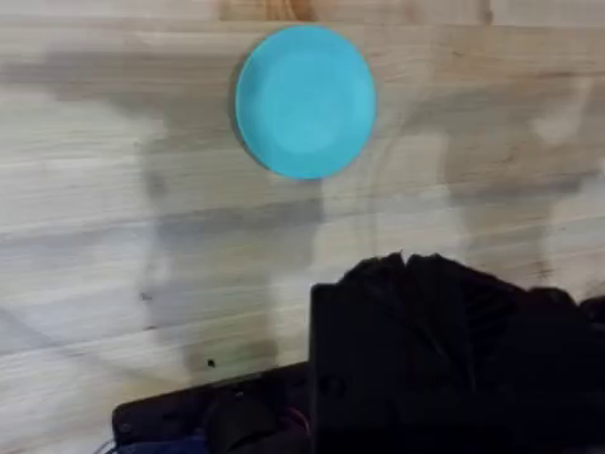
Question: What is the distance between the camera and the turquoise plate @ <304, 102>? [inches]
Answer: 14.1 inches

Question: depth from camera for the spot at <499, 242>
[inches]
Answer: 18.2 inches

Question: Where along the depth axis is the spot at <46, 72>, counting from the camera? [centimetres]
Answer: 30.1 centimetres

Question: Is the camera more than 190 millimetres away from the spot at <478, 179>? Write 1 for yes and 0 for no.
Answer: 1

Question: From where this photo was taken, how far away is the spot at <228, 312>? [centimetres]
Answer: 38.1 centimetres

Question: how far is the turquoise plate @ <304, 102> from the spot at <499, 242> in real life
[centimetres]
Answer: 25.0 centimetres

